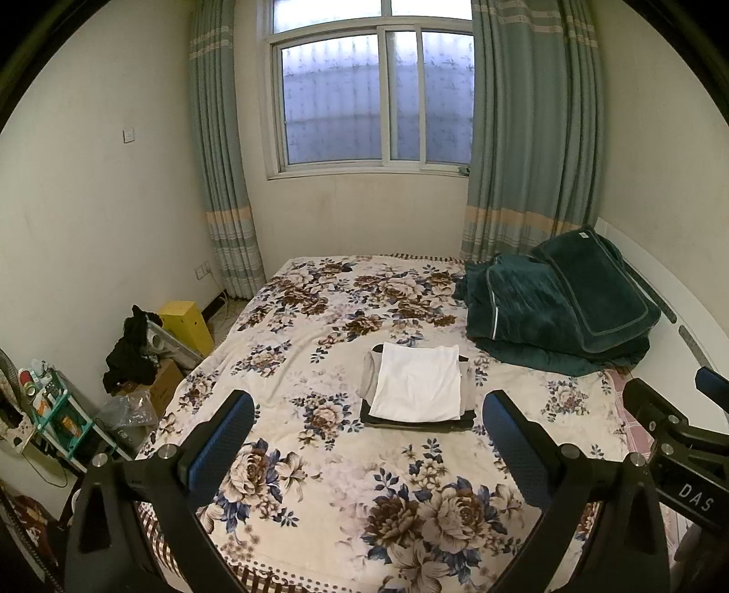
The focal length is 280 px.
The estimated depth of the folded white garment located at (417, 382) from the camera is 2.2 feet.
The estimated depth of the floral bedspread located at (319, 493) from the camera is 1.9 feet.
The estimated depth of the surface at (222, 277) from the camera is 6.7 feet.
